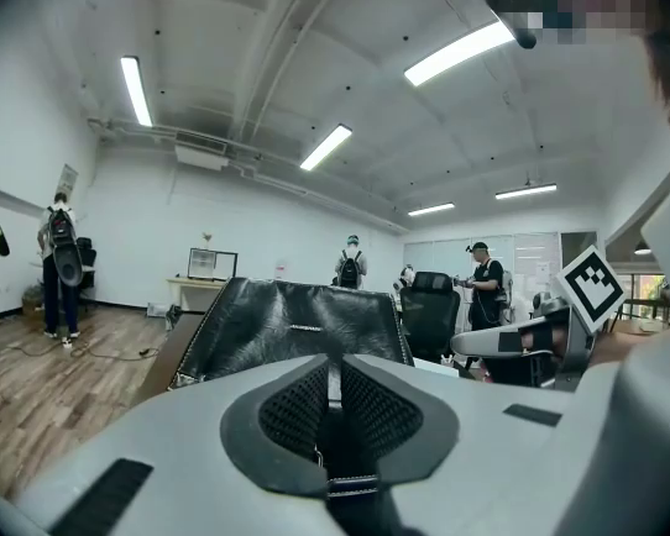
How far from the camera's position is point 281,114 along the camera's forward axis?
2.525m

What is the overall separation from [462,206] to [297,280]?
4.916 meters

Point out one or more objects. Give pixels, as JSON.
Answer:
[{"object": "black buckled strap", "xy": [349, 482]}]

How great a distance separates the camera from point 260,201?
3.666m

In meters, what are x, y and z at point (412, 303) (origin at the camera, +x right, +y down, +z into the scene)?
(0.651, 0.300, 1.498)

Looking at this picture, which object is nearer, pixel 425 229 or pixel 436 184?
pixel 436 184

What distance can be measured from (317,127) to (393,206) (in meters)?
2.971

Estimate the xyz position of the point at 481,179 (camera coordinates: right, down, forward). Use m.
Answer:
(3.561, -2.126, 3.578)

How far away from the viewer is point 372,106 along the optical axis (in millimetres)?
2349

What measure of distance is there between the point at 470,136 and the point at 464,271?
127.64 inches

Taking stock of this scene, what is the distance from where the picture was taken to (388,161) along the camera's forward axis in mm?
3757

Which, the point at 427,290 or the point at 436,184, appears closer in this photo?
the point at 427,290

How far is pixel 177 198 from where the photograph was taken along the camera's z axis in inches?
108.01

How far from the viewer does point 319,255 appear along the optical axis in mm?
4454

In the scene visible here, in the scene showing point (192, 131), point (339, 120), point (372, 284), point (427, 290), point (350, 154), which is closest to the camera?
point (427, 290)

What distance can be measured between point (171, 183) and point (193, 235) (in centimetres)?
113.3

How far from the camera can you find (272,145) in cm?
329.9

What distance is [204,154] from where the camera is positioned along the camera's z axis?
251.7 cm
